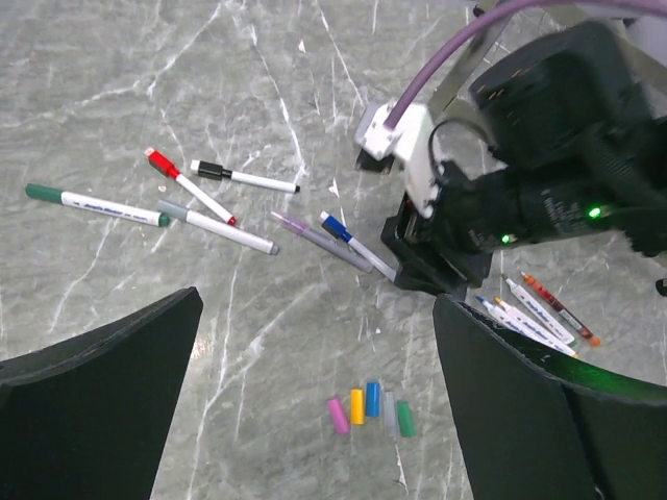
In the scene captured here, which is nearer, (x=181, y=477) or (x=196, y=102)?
(x=181, y=477)

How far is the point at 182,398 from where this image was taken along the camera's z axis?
1.134 feet

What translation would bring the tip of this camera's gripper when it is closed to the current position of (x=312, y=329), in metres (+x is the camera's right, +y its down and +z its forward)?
(-0.013, 0.057, 0.244)

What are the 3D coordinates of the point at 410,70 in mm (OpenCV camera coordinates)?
(103, -241, 537)

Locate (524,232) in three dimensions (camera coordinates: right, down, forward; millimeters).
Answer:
(127, -13, 267)

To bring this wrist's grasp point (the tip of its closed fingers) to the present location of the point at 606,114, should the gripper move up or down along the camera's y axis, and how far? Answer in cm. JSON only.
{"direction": "up", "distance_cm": 8.6}

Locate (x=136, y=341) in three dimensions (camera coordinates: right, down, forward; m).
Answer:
(-0.049, 0.022, 0.101)

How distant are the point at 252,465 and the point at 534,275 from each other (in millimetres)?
369

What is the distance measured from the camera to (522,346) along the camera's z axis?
0.313 ft

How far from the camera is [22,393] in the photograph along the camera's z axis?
64mm

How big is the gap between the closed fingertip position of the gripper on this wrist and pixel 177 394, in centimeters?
5.5

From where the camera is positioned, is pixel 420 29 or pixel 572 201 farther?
pixel 420 29

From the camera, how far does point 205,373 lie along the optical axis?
35.7 cm

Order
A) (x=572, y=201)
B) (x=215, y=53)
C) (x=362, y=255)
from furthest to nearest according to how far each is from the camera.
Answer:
1. (x=215, y=53)
2. (x=362, y=255)
3. (x=572, y=201)

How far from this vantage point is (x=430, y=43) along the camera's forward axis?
56.5 cm

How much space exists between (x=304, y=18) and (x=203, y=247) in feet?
1.099

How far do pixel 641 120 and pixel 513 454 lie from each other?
211 mm

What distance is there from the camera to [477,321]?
0.112m

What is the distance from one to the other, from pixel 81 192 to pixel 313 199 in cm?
22.3

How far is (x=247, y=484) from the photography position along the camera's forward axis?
1.107 ft

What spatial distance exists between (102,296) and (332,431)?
0.237 metres

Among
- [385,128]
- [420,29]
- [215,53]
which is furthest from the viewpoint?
[420,29]

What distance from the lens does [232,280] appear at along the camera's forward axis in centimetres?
38.9

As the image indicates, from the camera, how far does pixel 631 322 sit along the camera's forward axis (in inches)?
19.52

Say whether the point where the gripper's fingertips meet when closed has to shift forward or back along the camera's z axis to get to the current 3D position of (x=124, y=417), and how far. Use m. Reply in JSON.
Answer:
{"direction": "back", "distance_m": 0.053}

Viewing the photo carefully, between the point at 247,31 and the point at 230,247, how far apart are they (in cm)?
27.8

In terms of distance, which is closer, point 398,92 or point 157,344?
point 157,344
